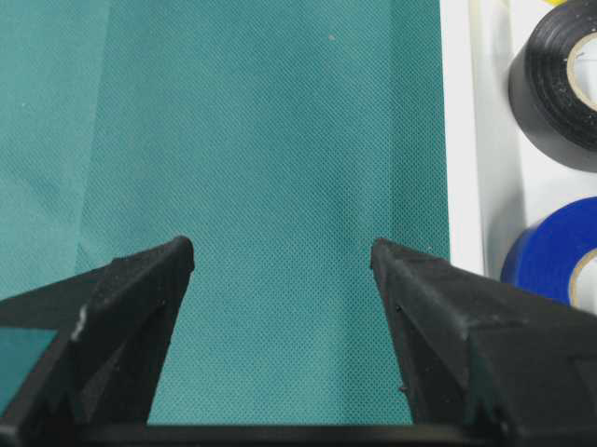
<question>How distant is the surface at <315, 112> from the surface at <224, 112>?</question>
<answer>3.8 centimetres</answer>
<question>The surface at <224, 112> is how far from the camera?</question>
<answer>25.4 centimetres</answer>
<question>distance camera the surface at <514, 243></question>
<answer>23.7 centimetres</answer>
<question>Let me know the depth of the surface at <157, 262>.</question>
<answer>12.7 centimetres</answer>
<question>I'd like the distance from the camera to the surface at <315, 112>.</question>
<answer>25.5 centimetres</answer>
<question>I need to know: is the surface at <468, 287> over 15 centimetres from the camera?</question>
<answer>No</answer>
